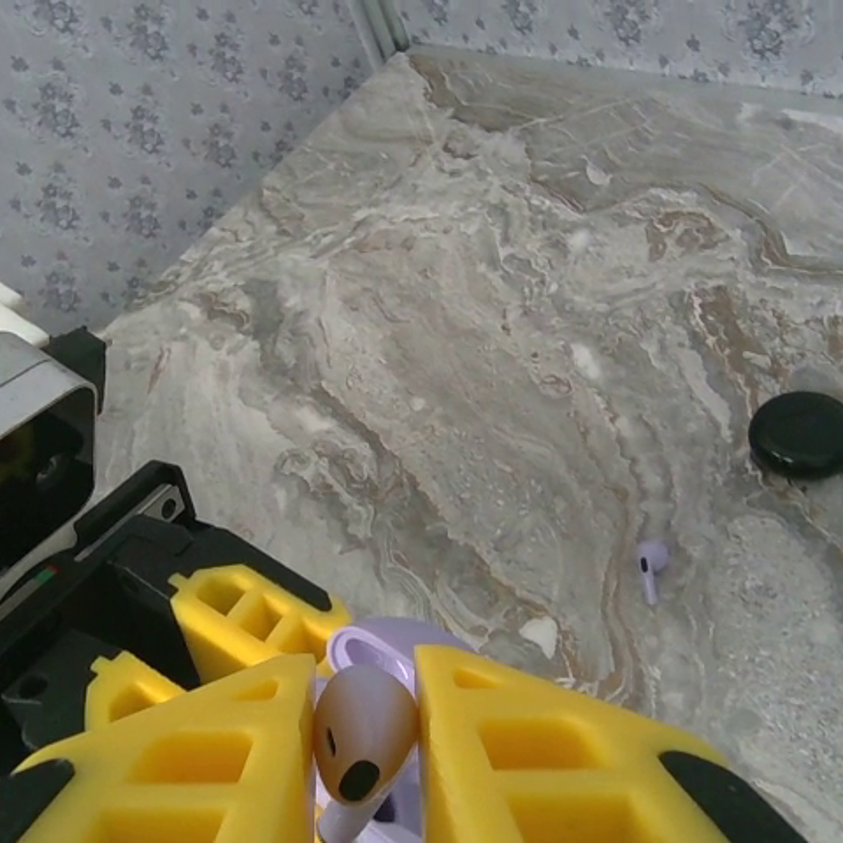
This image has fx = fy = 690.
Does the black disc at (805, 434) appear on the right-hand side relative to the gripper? Yes
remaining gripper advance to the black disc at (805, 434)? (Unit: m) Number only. 0.237
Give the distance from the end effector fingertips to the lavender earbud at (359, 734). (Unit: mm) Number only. 12
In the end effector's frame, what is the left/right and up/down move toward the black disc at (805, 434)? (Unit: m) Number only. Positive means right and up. (0.224, -0.084)
